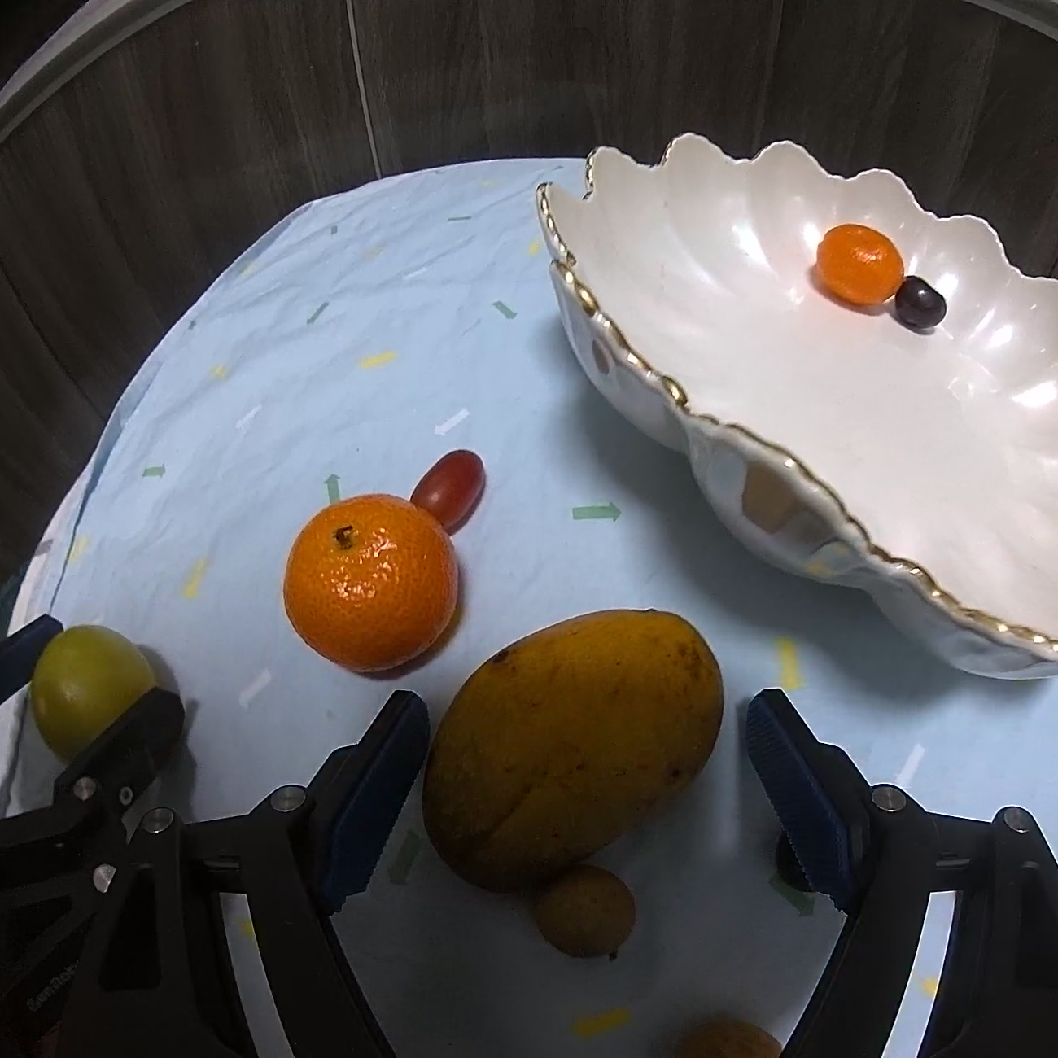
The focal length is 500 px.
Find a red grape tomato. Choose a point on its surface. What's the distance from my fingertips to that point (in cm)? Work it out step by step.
Where the fingertips would meet: pixel (589, 698), depth ≈ 12.9 cm
Red grape tomato: pixel (450, 487), depth ≈ 14.3 cm
Ahead = object depth - fingertip depth = 14.3 - 12.9 = 1.4 cm
Right of the fingertips ≈ -4.1 cm
Down from the fingertips ≈ -5.8 cm
Total distance = √(ahead² + right² + down²) = √(1.4² + (-4.1)² + (-5.8)²) = 7.2 cm
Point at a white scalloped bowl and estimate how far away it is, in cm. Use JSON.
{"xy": [782, 479], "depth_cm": 7.1}
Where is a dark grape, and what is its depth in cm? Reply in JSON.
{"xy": [920, 302], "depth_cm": 18.5}
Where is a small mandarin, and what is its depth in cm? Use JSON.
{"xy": [858, 263], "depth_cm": 17.9}
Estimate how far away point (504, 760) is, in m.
0.089
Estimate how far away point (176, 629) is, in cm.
12.7
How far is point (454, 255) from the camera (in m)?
0.226
